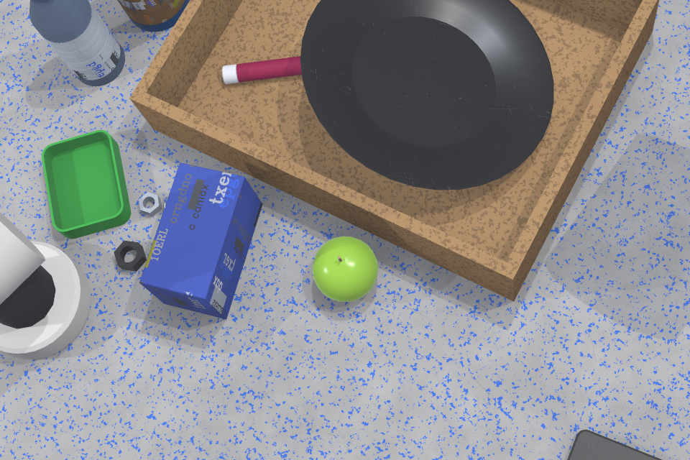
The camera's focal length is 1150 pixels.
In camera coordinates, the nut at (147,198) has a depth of 1127 mm.
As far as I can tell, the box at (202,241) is 1028 mm from the camera.
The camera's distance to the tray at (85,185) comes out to 1145 mm.
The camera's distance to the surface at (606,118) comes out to 1080 mm.
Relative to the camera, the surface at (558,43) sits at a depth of 1117 mm.
